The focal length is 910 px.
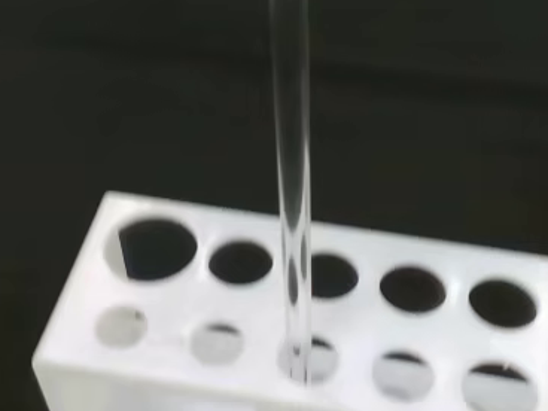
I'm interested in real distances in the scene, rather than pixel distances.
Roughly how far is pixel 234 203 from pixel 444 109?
12.7 centimetres

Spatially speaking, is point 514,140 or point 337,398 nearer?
point 337,398

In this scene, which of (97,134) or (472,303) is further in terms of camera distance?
(97,134)

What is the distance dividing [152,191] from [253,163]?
5.2 cm

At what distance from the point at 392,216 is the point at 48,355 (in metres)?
0.199

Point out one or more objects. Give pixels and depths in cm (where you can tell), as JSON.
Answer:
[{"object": "rack", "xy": [395, 396]}, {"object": "rod", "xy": [291, 128], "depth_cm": 21.3}]

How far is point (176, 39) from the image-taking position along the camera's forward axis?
0.514m

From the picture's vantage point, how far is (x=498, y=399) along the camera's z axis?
0.361 metres

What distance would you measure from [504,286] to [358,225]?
0.072m

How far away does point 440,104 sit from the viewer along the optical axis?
0.478 meters

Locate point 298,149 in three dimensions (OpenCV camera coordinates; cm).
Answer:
(0.6, -1.3, 21.7)

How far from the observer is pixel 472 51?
1.663 feet

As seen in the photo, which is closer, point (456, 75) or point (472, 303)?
point (472, 303)

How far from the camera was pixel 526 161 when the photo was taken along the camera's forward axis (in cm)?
45.1

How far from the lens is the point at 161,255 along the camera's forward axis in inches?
16.21

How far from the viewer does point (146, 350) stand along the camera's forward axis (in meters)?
0.278

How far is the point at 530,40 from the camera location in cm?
51.3

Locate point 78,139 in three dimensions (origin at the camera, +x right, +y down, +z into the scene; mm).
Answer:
(-99, -34, 462)
